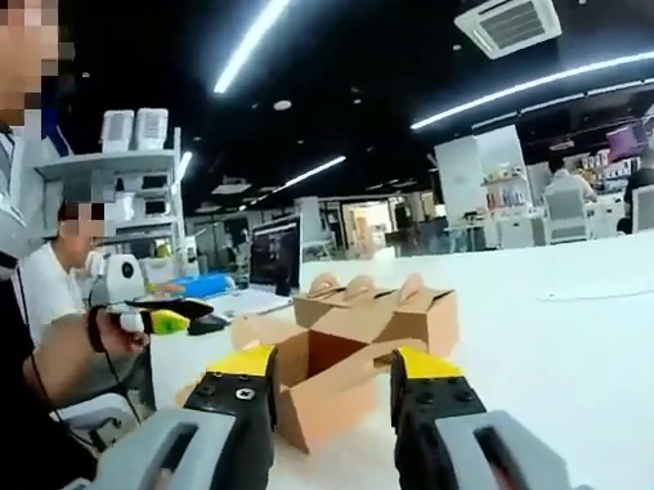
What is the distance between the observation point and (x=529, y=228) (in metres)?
2.481

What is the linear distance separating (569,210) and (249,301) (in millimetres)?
2718

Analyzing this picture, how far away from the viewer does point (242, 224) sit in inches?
223.04

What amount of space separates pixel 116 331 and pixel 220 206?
5.882m

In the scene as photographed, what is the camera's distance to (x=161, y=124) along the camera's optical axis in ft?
6.463

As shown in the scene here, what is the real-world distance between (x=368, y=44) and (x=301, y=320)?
2.635m

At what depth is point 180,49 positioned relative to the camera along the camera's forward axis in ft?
5.634

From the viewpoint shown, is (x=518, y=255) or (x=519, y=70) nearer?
(x=518, y=255)

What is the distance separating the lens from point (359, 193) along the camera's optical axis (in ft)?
17.559

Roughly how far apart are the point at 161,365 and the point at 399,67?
3208 millimetres

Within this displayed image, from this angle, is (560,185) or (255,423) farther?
(560,185)

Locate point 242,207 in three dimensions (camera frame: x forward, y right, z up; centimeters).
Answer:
(576.3, -186.7, 80.4)

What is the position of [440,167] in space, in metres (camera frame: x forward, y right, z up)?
(4.904, 2.267, 1.512)

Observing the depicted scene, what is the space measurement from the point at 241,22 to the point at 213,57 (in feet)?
1.776

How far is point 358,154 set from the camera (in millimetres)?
5206

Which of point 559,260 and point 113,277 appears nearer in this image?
point 113,277

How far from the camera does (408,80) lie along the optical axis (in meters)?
2.728

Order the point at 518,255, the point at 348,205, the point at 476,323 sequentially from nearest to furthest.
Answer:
the point at 476,323 → the point at 518,255 → the point at 348,205

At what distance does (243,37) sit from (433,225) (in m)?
4.395

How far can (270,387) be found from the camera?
84mm

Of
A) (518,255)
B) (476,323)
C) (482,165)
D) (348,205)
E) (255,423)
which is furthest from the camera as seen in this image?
(348,205)

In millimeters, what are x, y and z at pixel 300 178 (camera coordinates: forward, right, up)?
(5543, -557, 1395)

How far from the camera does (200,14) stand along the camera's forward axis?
1.371 meters
